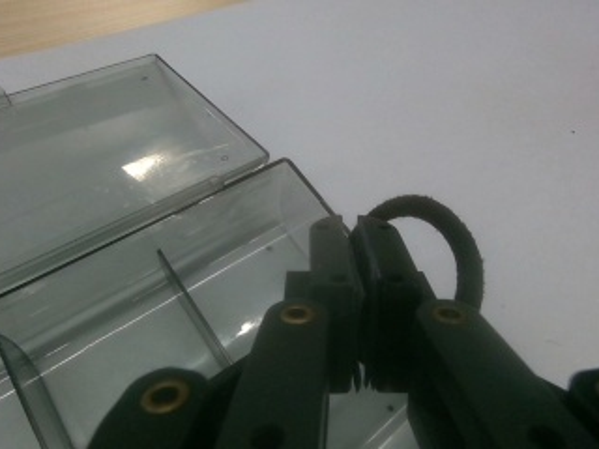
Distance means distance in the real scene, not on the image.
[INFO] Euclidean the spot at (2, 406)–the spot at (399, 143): 22.7 cm.
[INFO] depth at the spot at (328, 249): 9.0 cm.
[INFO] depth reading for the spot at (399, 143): 24.7 cm.
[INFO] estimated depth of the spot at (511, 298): 20.6 cm.
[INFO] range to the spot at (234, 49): 26.2 cm.
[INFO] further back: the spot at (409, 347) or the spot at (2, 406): The spot at (2, 406).
